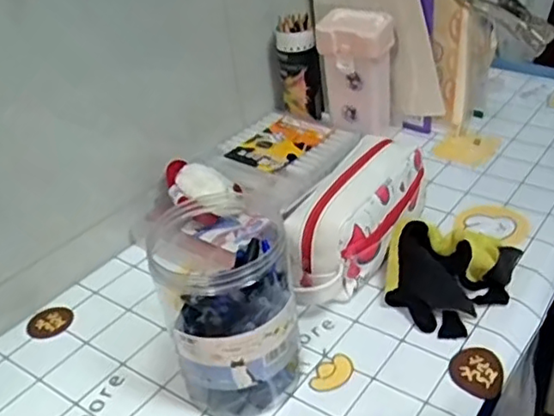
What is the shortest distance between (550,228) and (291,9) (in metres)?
0.431

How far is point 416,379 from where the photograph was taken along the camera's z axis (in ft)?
1.651

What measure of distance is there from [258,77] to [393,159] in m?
0.253

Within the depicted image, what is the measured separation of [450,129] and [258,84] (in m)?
0.268

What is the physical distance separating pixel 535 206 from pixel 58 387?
20.48 inches

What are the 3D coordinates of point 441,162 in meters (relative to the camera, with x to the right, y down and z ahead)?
(0.211, -0.059, 0.780)

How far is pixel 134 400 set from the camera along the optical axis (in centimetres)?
52.9

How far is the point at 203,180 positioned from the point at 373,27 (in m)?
0.262

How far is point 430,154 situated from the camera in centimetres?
79.6

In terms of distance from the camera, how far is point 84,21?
0.610 m

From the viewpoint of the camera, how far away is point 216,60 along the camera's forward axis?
76.0 centimetres

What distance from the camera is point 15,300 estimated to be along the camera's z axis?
621 mm

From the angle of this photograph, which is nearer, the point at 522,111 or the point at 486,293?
the point at 486,293

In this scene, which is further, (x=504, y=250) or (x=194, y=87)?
(x=194, y=87)

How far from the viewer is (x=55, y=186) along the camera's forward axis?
629 mm

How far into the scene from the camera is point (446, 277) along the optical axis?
0.574 metres

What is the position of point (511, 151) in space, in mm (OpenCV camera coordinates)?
(311, -75, 794)

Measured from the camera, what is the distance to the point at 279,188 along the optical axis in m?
0.706

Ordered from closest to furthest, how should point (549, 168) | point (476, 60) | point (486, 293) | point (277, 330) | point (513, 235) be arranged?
point (277, 330)
point (486, 293)
point (513, 235)
point (549, 168)
point (476, 60)

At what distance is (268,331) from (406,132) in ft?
1.624

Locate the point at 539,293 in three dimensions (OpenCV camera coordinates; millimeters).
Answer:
(257, 84, 581)

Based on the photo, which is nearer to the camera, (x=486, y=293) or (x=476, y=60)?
(x=486, y=293)

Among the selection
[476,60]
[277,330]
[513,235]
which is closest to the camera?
[277,330]
